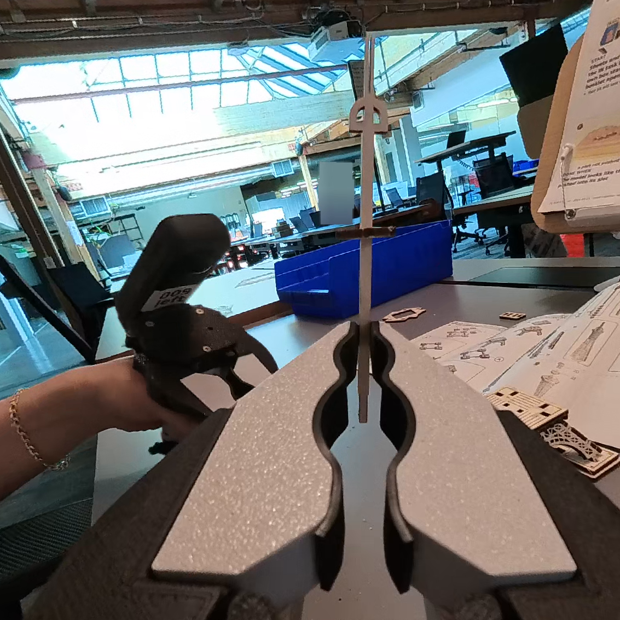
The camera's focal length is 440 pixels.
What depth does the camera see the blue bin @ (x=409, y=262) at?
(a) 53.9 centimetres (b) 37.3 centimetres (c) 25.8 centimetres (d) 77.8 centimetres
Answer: d
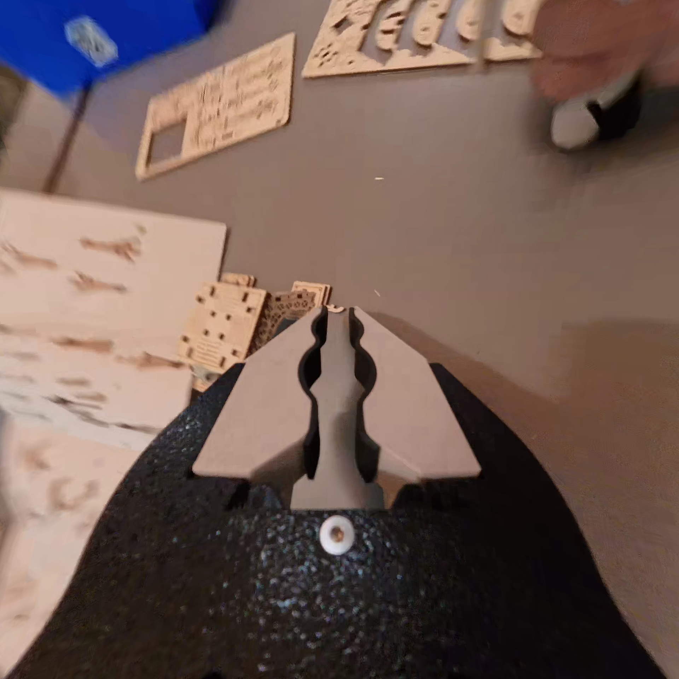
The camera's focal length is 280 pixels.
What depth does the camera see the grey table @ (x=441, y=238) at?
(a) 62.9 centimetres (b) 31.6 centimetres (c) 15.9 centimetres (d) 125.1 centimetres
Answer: c
